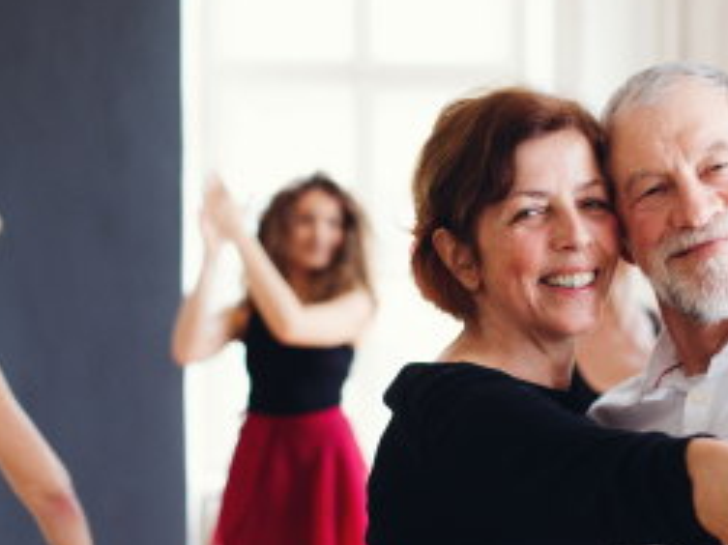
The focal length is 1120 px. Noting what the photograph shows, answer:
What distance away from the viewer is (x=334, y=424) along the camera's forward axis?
10.5 ft

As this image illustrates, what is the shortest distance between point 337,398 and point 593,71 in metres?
1.18

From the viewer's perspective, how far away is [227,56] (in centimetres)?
502

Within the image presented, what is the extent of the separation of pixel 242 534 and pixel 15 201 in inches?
75.6

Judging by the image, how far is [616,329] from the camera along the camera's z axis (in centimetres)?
260

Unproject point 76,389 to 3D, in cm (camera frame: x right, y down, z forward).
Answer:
(-110, 46, 436)

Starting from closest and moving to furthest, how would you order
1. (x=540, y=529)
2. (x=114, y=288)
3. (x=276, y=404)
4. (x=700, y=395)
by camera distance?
(x=540, y=529) < (x=700, y=395) < (x=276, y=404) < (x=114, y=288)

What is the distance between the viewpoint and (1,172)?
4439mm

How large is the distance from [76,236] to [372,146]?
1.35 meters

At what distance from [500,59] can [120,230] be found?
1817 millimetres

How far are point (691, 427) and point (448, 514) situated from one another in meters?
0.28

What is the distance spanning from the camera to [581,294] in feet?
4.12

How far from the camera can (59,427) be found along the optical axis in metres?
4.35

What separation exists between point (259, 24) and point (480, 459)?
14.1 ft

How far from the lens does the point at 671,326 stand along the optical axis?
1286 mm

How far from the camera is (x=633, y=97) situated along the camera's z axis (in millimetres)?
1292

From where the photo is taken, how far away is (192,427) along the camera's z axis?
4.44m

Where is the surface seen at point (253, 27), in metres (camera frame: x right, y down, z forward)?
(-0.47, -1.07, 5.06)

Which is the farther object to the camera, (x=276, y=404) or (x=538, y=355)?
(x=276, y=404)

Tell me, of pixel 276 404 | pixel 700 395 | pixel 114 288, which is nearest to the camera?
pixel 700 395

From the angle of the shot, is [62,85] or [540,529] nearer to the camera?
[540,529]

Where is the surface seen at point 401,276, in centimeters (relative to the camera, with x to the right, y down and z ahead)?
(18, 2, 508)

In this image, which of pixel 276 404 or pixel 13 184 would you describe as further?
pixel 13 184
